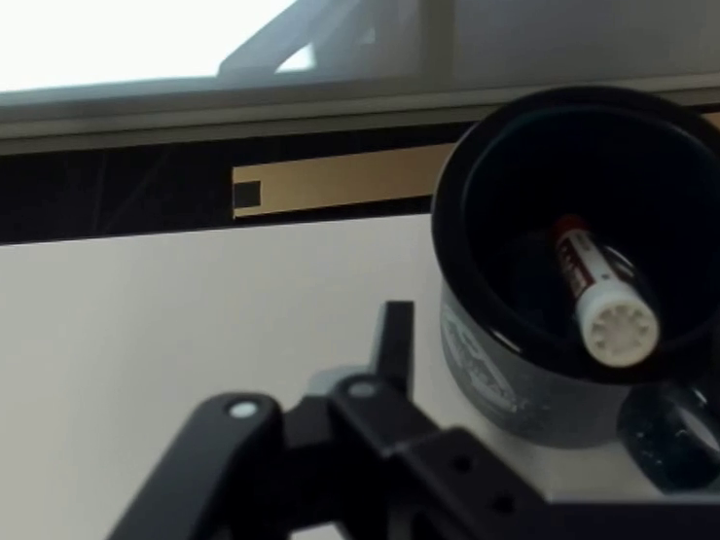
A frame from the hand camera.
Estimate the camera's range to the spot at (245, 297).
A. 16.9 cm
B. 9.4 cm
C. 30.3 cm
C
Depth of the marker at (594, 279) from the viewer?
A. 34.8 cm
B. 19.4 cm
B
how far apart the marker at (594, 279) and the spot at (193, 15)
A. 103.4 cm
B. 225.6 cm
A
What is the depth value of the spot at (426, 439)?
A. 9.9 cm
B. 16.3 cm
C. 26.8 cm
D. 6.0 cm
A
Please determine how far apart the spot at (420, 332) and the spot at (245, 297) are.
A. 7.4 cm
B. 3.2 cm
C. 4.9 cm
A
Check whether the distance from the camera to the spot at (420, 332) is below 20 cm.
A. No
B. Yes
A
The spot at (193, 15) is how far from the camera?
A. 109.9 cm
B. 43.6 cm
C. 69.2 cm
A
